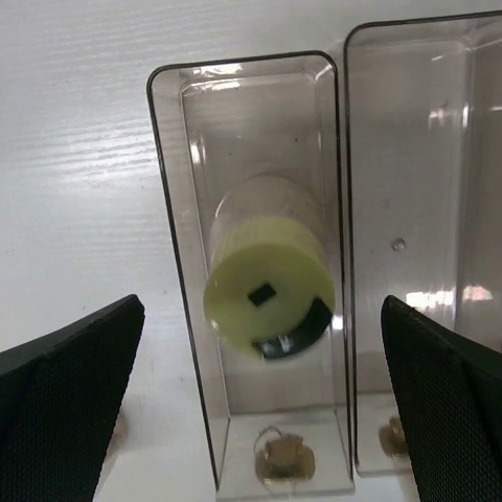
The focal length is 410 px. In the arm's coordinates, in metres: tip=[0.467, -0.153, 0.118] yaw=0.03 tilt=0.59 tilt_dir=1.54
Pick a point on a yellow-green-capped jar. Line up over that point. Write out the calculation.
Yellow-green-capped jar: pixel (268, 288)
Spot straight below the gripper: (259, 300)
Error right in the picture: about 0.003 m
Error up in the picture: about 0.007 m
Picture right, in the arm's axes = (cos(yaw), sin(yaw)) = (cos(0.03), sin(0.03)) = (1.000, 0.030)
Picture up, in the arm's axes = (-sin(yaw), cos(yaw)) = (-0.030, 1.000)
Move = error right * picture right + error up * picture up = 0.003 * (1.000, 0.030) + 0.007 * (-0.030, 1.000) = (0.003, 0.007) m
New position = tip + move = (0.467, -0.153) + (0.003, 0.007) = (0.470, -0.146) m
Distance to move = sqrt(0.003^2 + 0.007^2) = 0.008 m
Lined up to begin with (within 0.02 m)? 0.008 < 0.02, so yes
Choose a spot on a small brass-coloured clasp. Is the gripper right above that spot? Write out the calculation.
Small brass-coloured clasp: pixel (281, 460)
Spot straight below the gripper: (259, 300)
Error right in the picture: about 0.013 m
Error up in the picture: about -0.139 m
Picture right, in the arm's axes = (cos(yaw), sin(yaw)) = (cos(0.03), sin(0.03)) = (1.000, 0.030)
Picture up, in the arm's axes = (-sin(yaw), cos(yaw)) = (-0.030, 1.000)
Move = error right * picture right + error up * picture up = 0.013 * (1.000, 0.030) + (-0.139) * (-0.030, 1.000) = (0.017, -0.139) m
New position = tip + move = (0.467, -0.153) + (0.017, -0.139) = (0.484, -0.292) m
Distance to move = sqrt(0.017^2 + (-0.139)^2) = 0.140 m
Lined up (within 0.02 m)? 0.140 >= 0.02, so no
